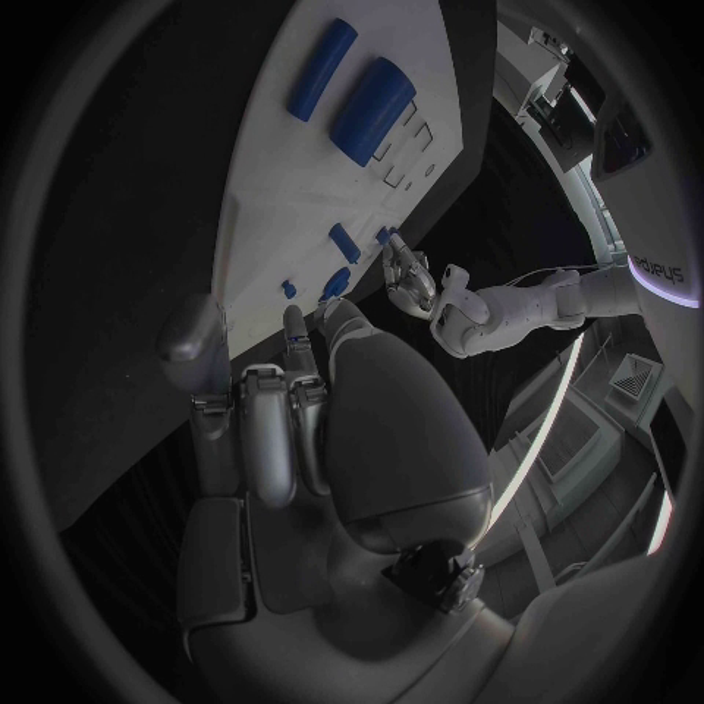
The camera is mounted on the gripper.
Prompt: The surface at (255, 187): less than 26 cm from camera? (Y/N)
Response: Y

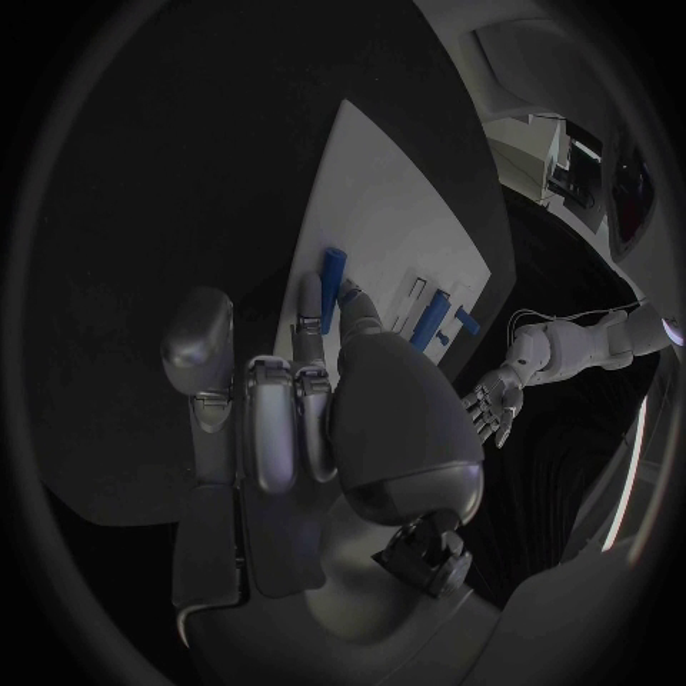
Prompt: The surface at (282, 350): less than 40 cm from camera? (Y/N)
Response: Y

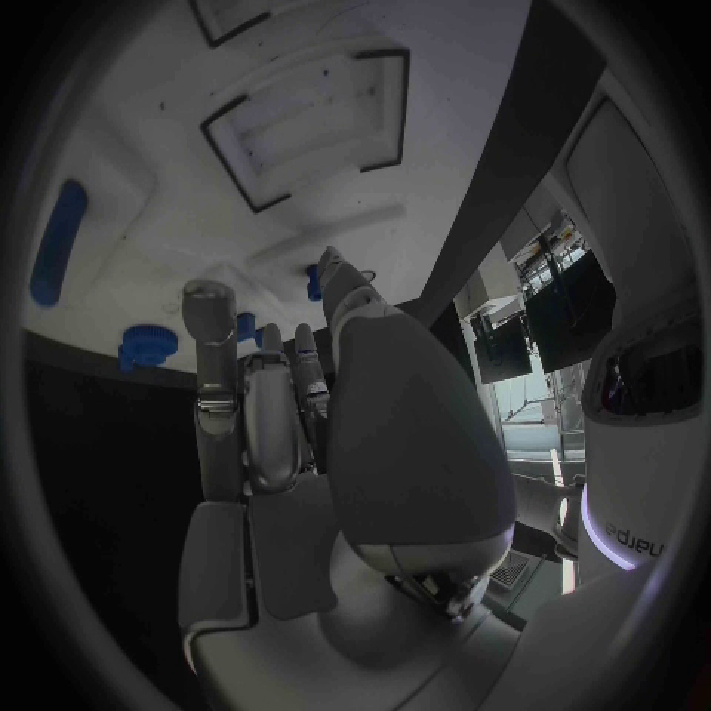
Prompt: The surface at (425, 184): less than 20 cm from camera? (Y/N)
Response: Y

